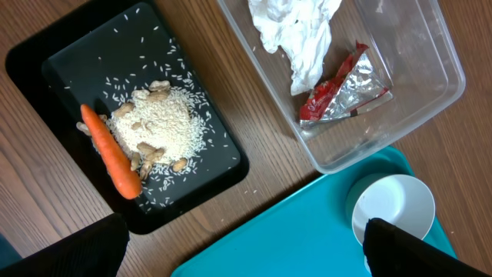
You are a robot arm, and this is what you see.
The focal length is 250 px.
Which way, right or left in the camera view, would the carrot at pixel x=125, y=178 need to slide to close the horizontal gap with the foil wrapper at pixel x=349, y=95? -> Right
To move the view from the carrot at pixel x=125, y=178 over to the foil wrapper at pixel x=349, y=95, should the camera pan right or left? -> Right
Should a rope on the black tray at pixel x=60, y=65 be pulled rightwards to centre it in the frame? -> Yes
